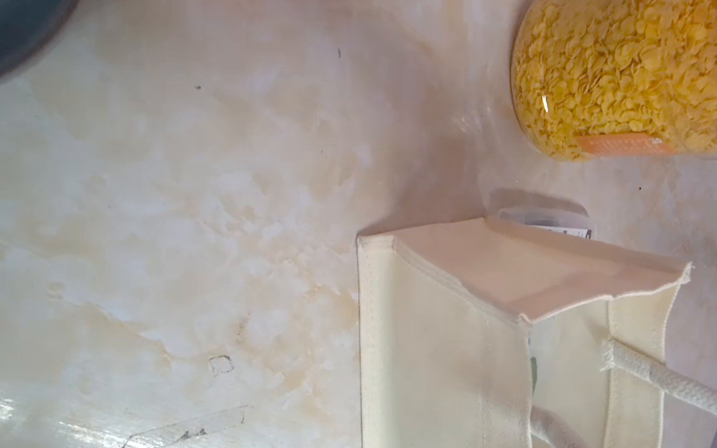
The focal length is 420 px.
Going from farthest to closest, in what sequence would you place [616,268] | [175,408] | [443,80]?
[443,80], [175,408], [616,268]

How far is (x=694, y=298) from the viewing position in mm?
549

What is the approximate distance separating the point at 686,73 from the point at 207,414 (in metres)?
0.345

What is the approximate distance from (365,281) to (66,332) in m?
0.174

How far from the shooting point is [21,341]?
0.204 metres

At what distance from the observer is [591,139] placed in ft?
1.038

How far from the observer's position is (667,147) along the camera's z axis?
28.6 centimetres

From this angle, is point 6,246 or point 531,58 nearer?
point 6,246

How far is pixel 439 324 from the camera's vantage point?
0.744 feet

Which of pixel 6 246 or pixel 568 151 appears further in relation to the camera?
pixel 568 151

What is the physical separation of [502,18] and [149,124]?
269 millimetres

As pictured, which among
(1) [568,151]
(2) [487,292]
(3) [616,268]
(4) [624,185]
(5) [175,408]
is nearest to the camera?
(2) [487,292]

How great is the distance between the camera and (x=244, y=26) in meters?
0.245

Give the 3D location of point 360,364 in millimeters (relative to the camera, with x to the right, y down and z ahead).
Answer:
(2, 97, 298)

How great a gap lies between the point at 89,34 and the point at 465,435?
0.864 feet

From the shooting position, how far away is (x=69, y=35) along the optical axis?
0.207 m

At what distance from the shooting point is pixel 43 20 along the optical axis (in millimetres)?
157

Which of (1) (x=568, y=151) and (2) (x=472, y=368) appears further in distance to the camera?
(1) (x=568, y=151)

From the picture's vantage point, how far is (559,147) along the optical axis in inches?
13.58

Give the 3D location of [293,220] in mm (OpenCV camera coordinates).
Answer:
(-40, -1, 266)

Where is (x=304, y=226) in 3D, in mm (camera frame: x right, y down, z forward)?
(-34, 2, 270)

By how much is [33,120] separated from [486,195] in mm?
295

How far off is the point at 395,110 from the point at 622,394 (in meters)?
0.223
